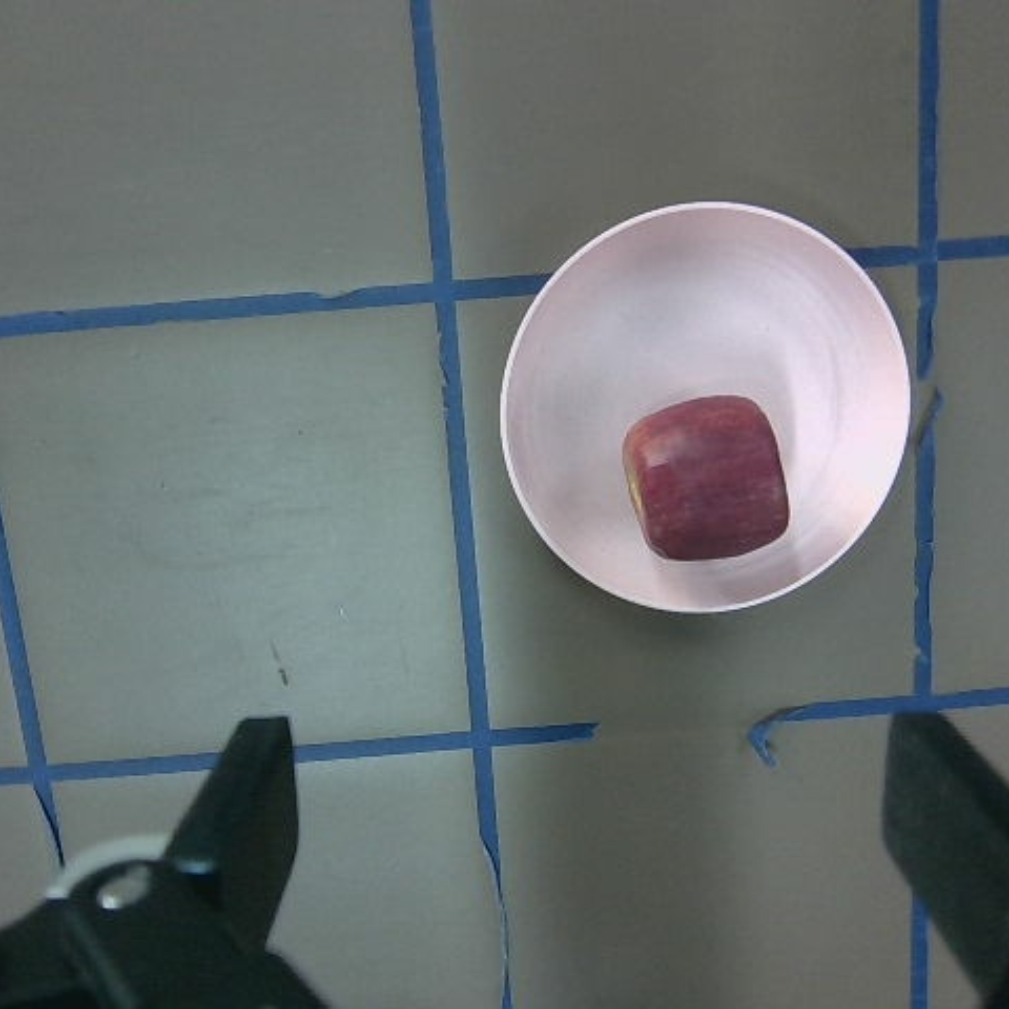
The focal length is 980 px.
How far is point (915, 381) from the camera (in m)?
0.496
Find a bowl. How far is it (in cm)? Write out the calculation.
Location: (694, 299)
Edges: (705, 202), (705, 612)
Span in pixels = 612 - 202 = 410 px
True span: about 19.6 cm
Distance = focal length * true span / span in pixels = 980 * 19.6 / 410 = 46.8 cm
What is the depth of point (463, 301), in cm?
48.3
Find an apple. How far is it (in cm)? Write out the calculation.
Location: (703, 457)
Edges: (687, 400), (724, 556)
Span in pixels = sqrt((724 - 687)^2 + (556 - 400)^2) = 160 px
True span: about 7.1 cm
Distance = focal length * true span / span in pixels = 980 * 7.1 / 160 = 43.5 cm
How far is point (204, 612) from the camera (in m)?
0.510
